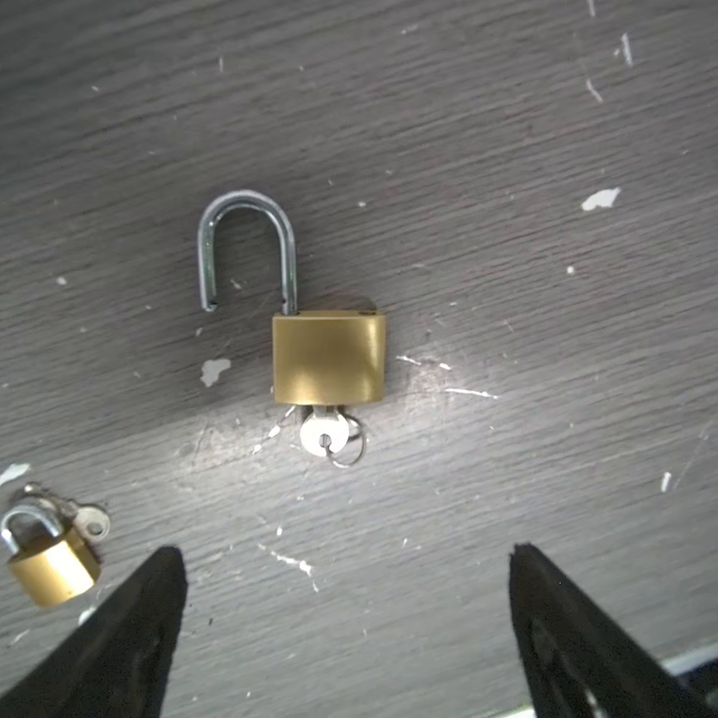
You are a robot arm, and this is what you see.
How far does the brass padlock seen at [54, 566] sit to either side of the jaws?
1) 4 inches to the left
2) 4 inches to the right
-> 1
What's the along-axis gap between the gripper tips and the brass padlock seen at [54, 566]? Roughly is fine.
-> 1 inch
